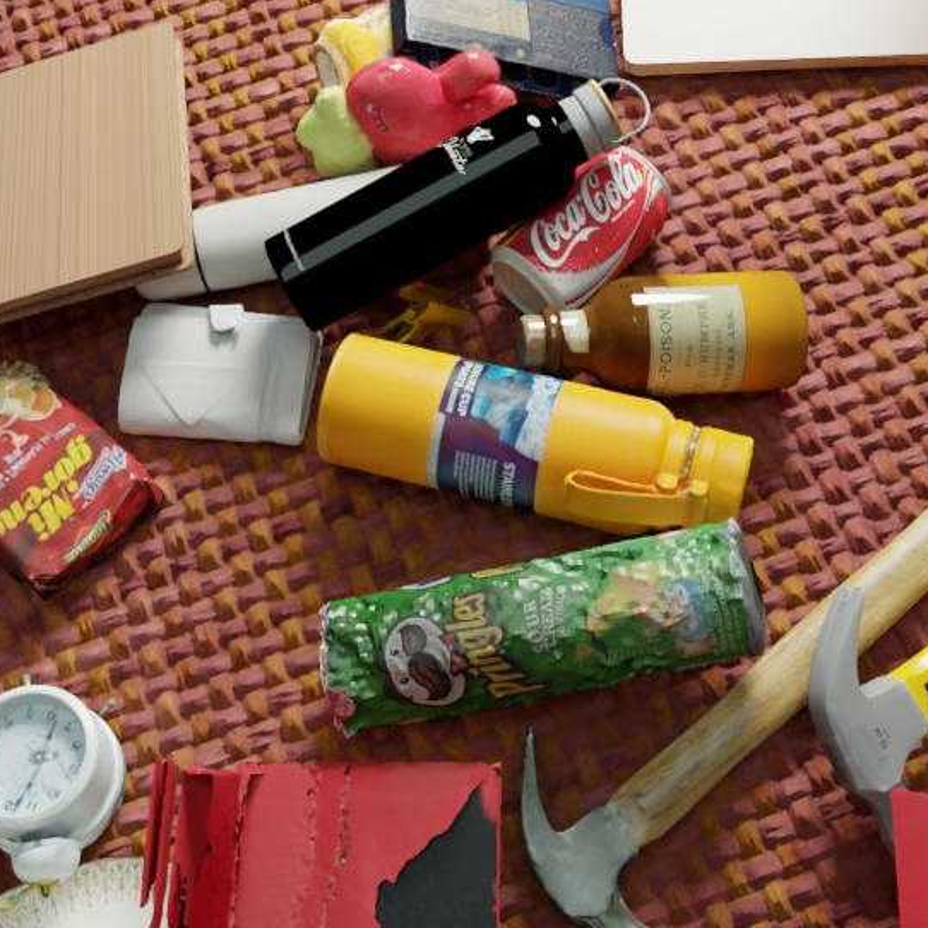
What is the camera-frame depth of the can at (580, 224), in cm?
93.3
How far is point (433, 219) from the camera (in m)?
0.872
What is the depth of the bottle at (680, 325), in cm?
88.6
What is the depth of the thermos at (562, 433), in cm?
86.5
